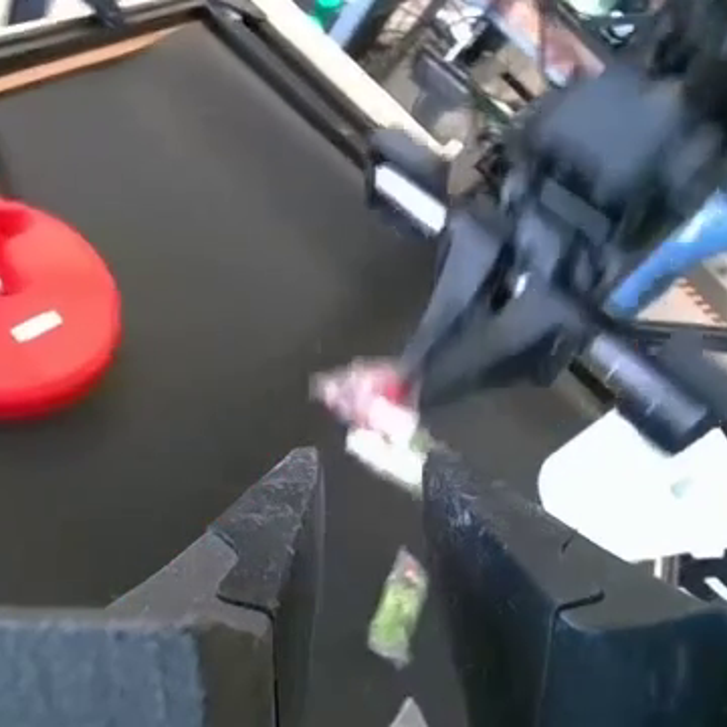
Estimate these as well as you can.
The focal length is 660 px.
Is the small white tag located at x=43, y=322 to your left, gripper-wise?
yes
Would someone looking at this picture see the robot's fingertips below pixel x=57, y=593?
no
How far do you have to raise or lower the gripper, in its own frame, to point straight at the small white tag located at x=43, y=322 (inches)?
2.0 down
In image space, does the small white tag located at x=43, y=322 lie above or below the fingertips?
above
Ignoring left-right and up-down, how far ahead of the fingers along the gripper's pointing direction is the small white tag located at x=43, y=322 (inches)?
10.9
